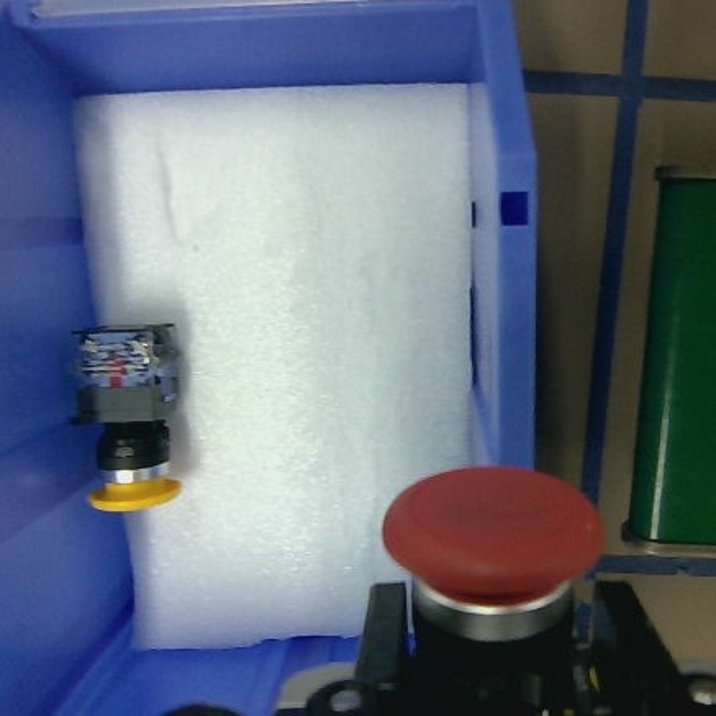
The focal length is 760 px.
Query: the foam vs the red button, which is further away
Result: The foam
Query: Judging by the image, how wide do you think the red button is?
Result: 4.3cm
